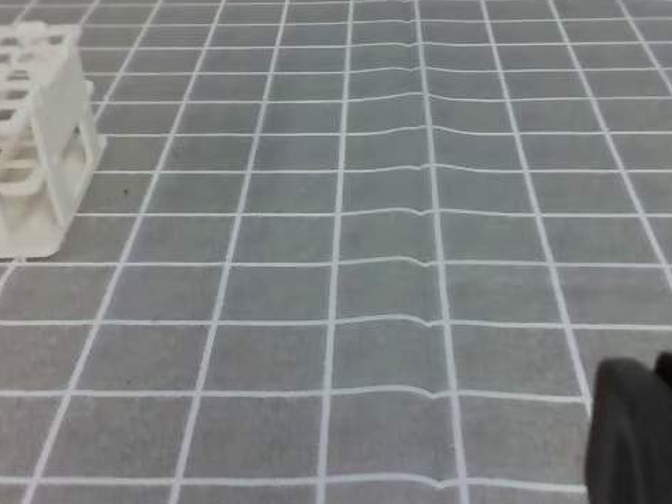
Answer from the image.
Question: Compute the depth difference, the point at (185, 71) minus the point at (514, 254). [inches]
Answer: 6.2 inches

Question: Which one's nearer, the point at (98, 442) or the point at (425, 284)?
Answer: the point at (98, 442)

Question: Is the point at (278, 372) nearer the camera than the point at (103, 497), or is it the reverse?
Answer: the point at (103, 497)

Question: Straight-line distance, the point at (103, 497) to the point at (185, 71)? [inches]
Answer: 12.5 inches

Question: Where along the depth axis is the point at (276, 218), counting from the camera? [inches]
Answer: 15.9 inches

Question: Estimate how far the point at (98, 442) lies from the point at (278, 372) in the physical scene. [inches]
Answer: 2.7 inches

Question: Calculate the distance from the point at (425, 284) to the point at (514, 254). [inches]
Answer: 1.8 inches

